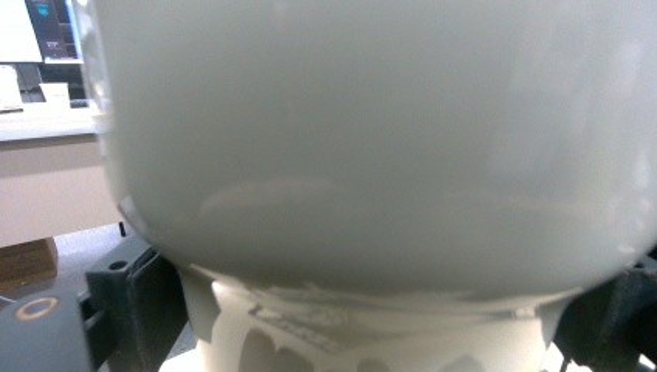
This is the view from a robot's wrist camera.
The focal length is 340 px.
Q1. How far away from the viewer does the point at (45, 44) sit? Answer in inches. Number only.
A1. 51.6

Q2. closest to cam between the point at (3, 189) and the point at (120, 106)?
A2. point at (120, 106)

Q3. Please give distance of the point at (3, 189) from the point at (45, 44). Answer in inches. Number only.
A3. 24.6

